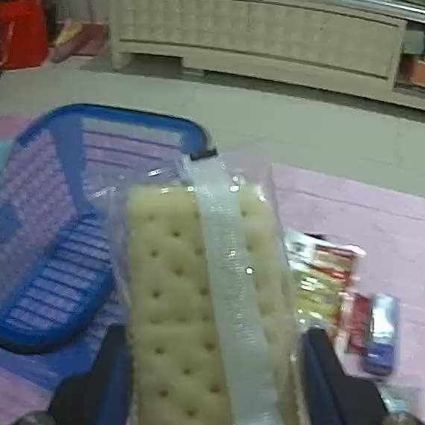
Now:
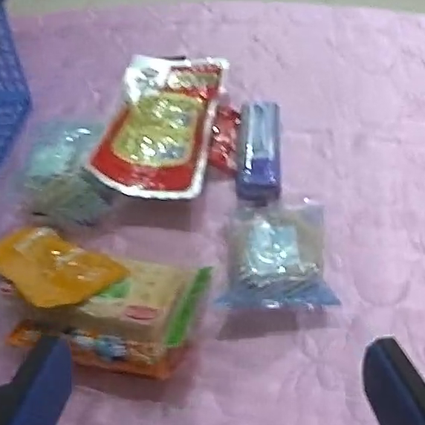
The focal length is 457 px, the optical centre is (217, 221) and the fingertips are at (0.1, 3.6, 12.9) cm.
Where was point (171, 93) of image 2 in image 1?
[315, 270]
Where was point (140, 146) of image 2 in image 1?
[294, 316]
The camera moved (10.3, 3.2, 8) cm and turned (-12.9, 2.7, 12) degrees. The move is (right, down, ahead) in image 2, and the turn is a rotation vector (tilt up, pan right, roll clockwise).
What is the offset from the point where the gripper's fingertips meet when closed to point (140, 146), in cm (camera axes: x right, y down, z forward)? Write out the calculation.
In image 1: (294, 316)
Lens distortion: small
Without the rotation = (294, 316) rotated by (12.9, -2.7, -12) degrees = (278, 197)
Shift in x = 278 - 140 = 138 px
Pixels from centre = 278 - 217 = 61 px
Depth = (focal length × move right - pixels from centre × move ahead) / shift = (457 × 10.3 - 61 × 8) / 138 = (4707.1 - 488) / 138 = 4219.1 / 138 = 30.6 cm
Right of the camera ≈ -5.3 cm
Down from the camera ≈ -5.1 cm
From the fingertips = (right, down, depth) - fingertips = (-5.3, -5.1, 30.6) - (0.1, 3.6, 12.9) = (-5.4, -8.7, 17.7) cm
Between the fingers? no
